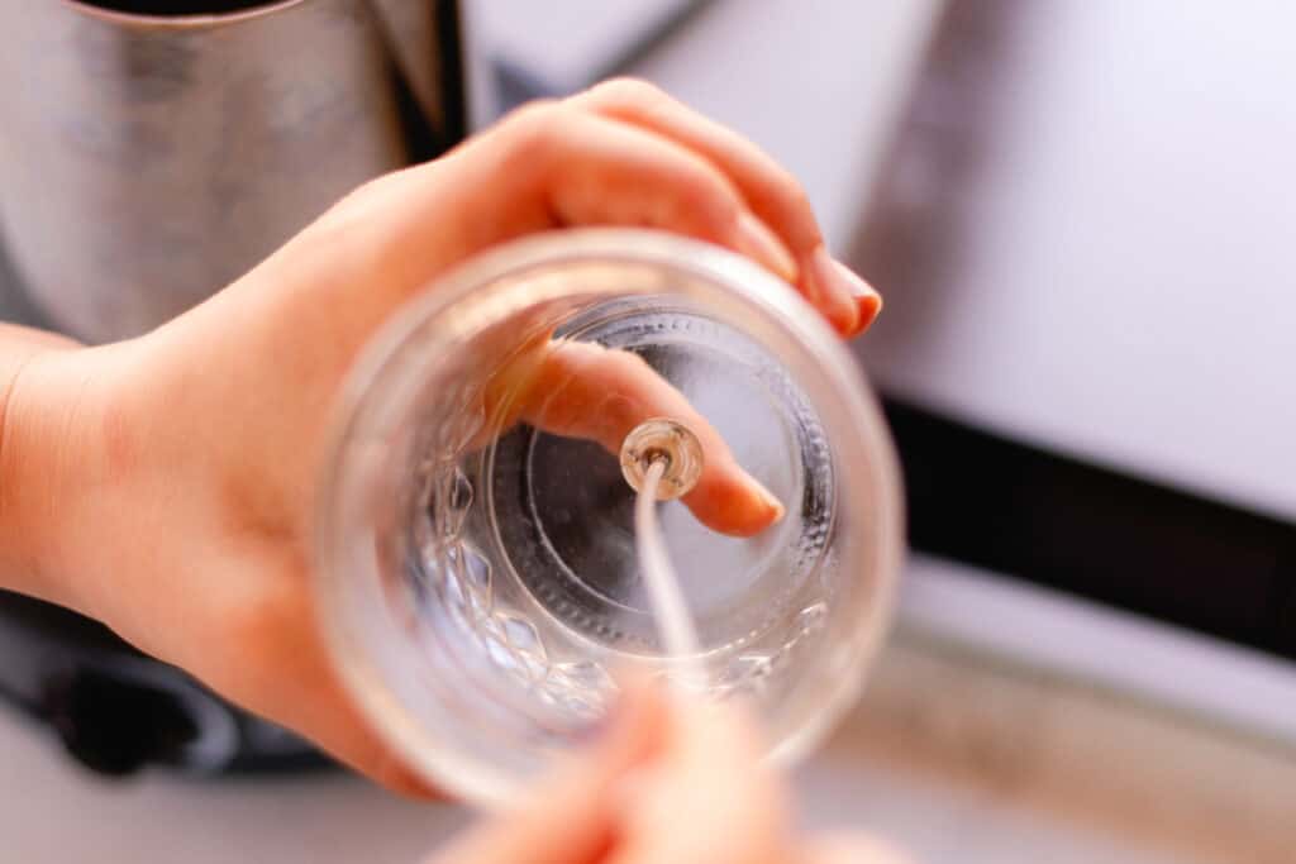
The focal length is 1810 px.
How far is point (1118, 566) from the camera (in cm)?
28.9
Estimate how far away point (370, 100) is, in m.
0.244
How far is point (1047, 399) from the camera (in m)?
0.286
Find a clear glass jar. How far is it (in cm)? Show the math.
Pixel: (549, 515)
Edge pixels: (322, 597), (876, 411)
Size in the image = sqrt((876 - 322)**2 + (597 - 411)**2) = 584 px
Physical size ~ 7.3 cm
Depth = focal length * physical size / size in the image = 1810 * 7.3 / 584 = 22.6 cm
